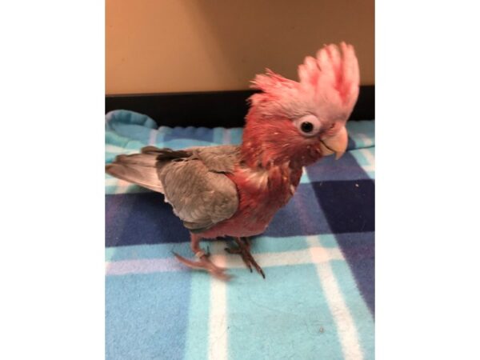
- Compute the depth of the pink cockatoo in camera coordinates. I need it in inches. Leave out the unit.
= 20.0
